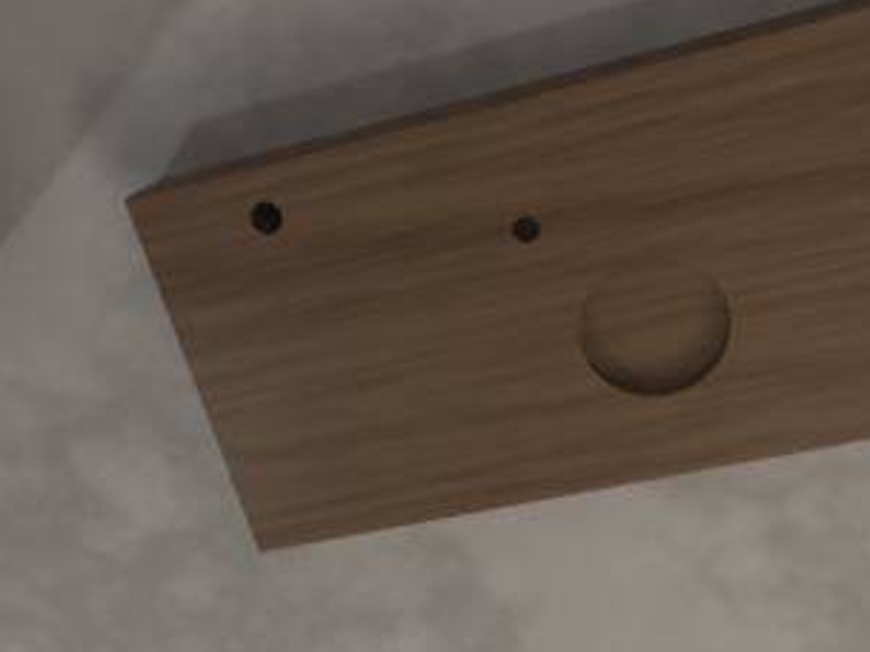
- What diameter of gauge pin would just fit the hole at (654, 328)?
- 26 millimeters.
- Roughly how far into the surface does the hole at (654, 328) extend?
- 4 millimeters.
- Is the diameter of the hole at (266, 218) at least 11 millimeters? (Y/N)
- N.
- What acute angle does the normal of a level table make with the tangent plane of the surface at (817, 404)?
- 90 degrees.
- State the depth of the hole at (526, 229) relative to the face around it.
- 4 millimeters.
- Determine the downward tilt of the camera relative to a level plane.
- 69 degrees.
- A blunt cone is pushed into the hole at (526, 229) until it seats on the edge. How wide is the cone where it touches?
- 5 millimeters.
